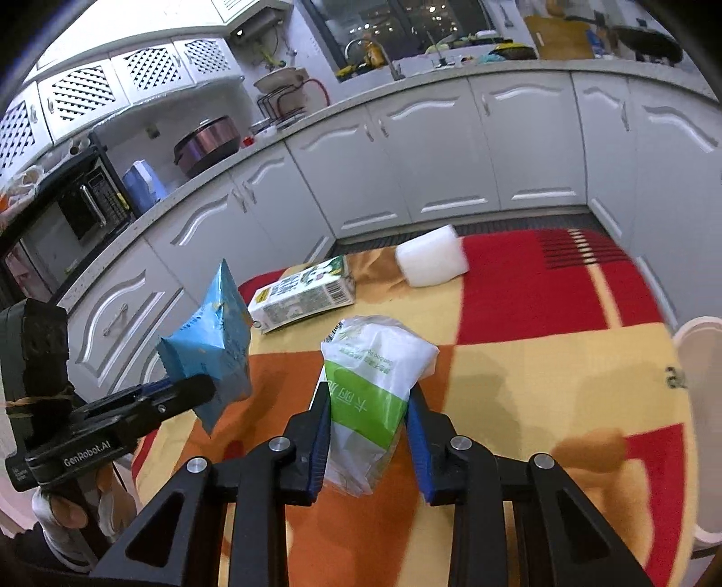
the white foam block @ x=431, y=262–point x=560, y=506 distance: 22.0 centimeters
the milk carton @ x=307, y=294 / point x=244, y=163 distance: 101.7 centimeters
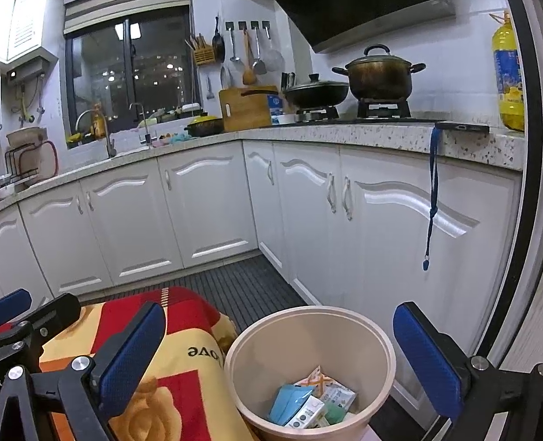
point x=328, y=265–point x=436, y=285 distance: 43.2 centimeters
point x=390, y=197 / point x=430, y=244 distance: 13.1 centimeters
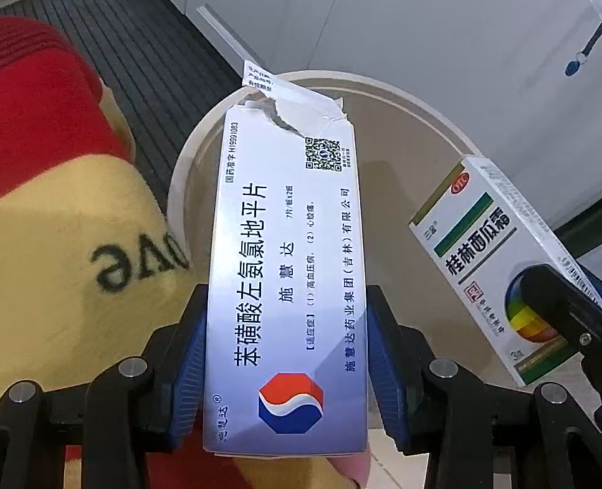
point x=154, y=347–point x=453, y=78 distance: 45.9 centimeters
point x=316, y=333 / the round beige trash bin @ x=424, y=122 distance: 26.7 centimeters
